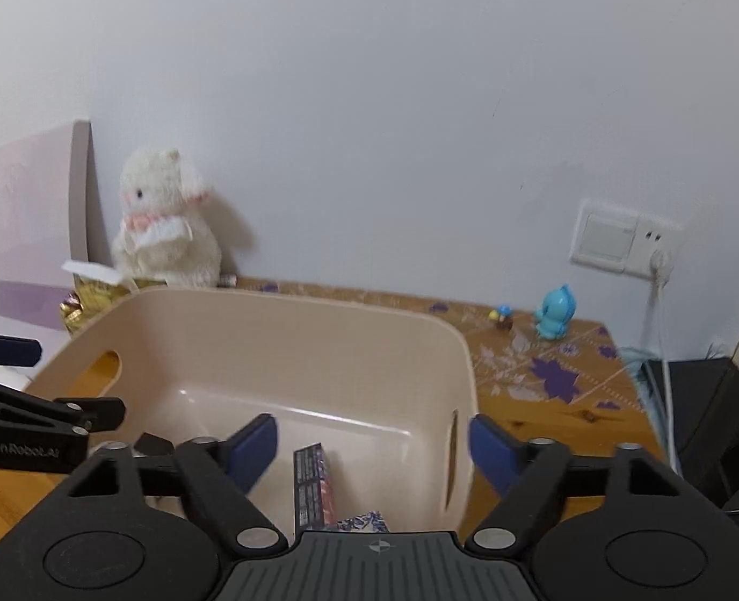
Now determine: the dark long box at pixel [313, 484] or the wall socket at pixel [623, 237], which is farther from the camera? Use a full sentence.
Answer:
Out of the dark long box at pixel [313, 484] and the wall socket at pixel [623, 237], the one further from the camera is the wall socket.
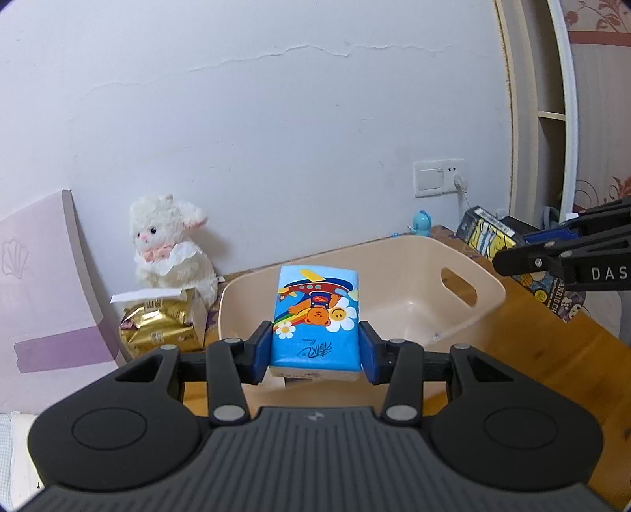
Now determine: point [123, 286] or the white plush lamb at pixel [166, 248], which is farther from the camera? Use a full sentence.
Answer:
Out of point [123, 286] and the white plush lamb at pixel [166, 248], the one further from the camera is point [123, 286].
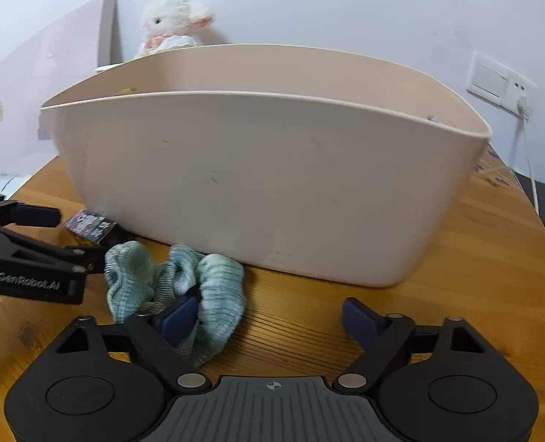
Now determine: the bin at pixel [257, 187] or the box at pixel [89, 225], which is farther from the camera? Use a full sentence.
Answer:
Out of the bin at pixel [257, 187] and the box at pixel [89, 225], the one further from the camera is the box.
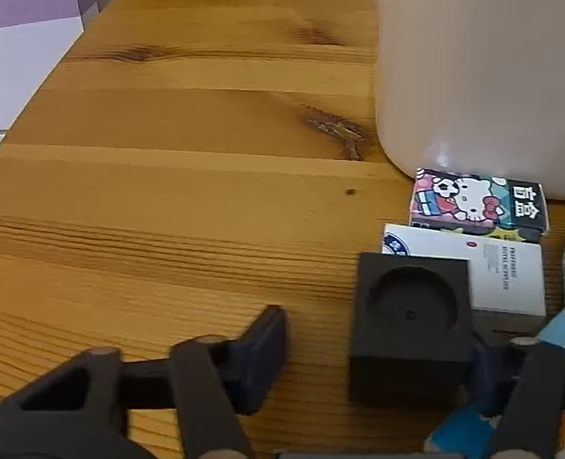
Now determine: point [397, 417] or the wooden table at pixel [168, 177], which is farther from the camera? Use a full sentence.
Answer:
Out of point [397, 417] and the wooden table at pixel [168, 177], the one further from the camera is the wooden table at pixel [168, 177].
